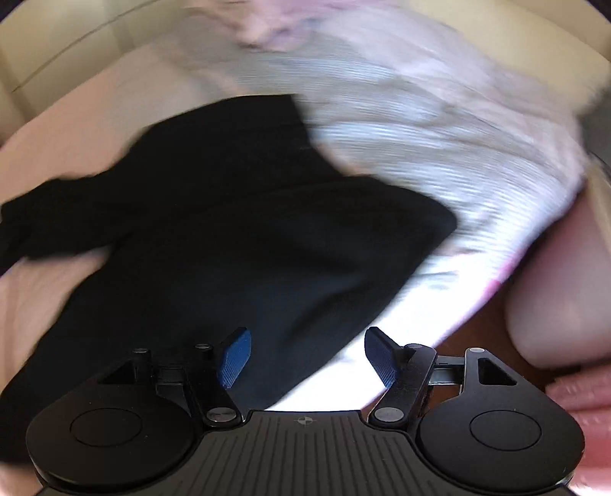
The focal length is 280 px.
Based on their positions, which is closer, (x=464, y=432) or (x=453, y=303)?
(x=464, y=432)

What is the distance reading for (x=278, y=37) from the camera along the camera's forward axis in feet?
1.74

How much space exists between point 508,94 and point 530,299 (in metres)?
0.56

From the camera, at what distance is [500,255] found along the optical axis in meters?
0.33

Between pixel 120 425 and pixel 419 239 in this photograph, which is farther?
pixel 419 239

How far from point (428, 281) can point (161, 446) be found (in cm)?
33.5

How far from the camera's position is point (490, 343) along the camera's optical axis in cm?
72.3

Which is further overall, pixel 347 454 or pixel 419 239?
pixel 419 239

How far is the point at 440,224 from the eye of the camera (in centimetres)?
33.2

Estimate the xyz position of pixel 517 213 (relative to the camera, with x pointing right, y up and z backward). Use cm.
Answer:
(33.0, 7.8, -33.4)

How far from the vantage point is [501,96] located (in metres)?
0.44

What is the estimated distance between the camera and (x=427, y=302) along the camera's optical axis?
0.32 m

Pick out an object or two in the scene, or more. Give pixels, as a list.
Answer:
- black trousers (228, 237)

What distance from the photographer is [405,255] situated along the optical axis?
1.062ft

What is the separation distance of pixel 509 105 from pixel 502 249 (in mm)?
392

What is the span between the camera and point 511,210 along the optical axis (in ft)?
1.09

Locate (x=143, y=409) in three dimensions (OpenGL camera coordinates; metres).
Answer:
(-0.037, -0.034, -0.053)

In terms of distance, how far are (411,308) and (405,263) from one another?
2.14 inches
